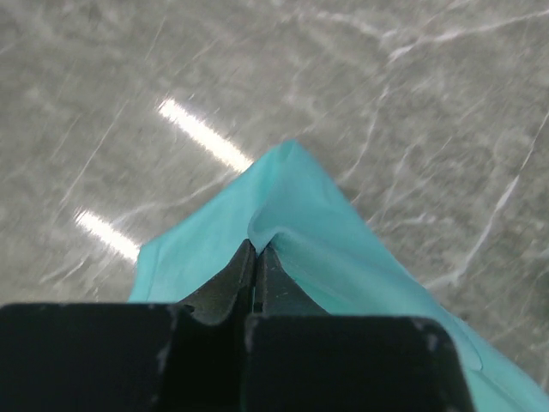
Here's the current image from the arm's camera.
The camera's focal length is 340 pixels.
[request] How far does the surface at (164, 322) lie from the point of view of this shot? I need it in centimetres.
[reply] About 3.4 cm.
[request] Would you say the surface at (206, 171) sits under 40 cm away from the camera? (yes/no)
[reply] Yes.
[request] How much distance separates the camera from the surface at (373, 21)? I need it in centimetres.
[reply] About 25.3 cm.
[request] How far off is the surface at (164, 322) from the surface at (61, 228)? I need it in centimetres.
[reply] About 25.2 cm.
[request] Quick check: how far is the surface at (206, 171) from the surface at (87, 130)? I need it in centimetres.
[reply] About 8.9 cm.
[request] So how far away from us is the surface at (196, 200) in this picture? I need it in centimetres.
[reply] About 24.9 cm.
